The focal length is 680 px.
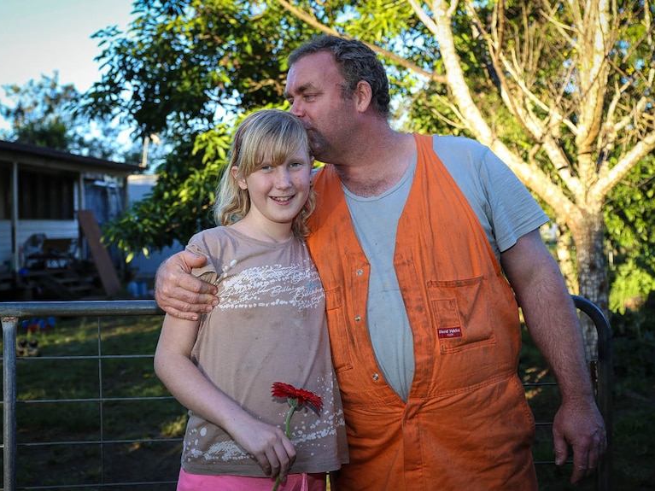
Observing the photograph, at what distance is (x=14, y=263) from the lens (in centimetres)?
1418

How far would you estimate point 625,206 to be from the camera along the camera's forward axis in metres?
9.35

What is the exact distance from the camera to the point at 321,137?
2393 mm

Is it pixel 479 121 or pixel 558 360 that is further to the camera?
pixel 479 121

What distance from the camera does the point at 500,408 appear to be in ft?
6.89

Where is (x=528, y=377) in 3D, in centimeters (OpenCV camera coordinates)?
(209, 137, 713)

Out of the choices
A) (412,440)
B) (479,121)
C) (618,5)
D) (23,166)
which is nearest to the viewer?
(412,440)

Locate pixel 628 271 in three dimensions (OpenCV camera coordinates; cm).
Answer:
(479, 42, 1090)

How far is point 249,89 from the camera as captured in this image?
768cm

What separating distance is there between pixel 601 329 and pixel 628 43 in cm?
593

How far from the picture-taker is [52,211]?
714 inches

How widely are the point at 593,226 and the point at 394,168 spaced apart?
4.34 m

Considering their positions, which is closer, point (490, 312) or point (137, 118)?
point (490, 312)

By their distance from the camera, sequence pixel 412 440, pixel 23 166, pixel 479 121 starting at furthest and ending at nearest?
pixel 23 166
pixel 479 121
pixel 412 440

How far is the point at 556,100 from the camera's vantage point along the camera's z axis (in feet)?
20.0

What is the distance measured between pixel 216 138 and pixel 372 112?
14.8 ft

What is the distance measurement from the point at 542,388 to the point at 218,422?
5624mm

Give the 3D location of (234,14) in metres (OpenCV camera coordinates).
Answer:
(-1.04, -2.57, 7.57)

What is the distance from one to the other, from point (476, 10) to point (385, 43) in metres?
1.15

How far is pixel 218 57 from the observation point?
7652mm

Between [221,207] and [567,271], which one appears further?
[567,271]

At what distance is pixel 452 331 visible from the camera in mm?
2063

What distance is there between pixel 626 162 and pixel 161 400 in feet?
16.2
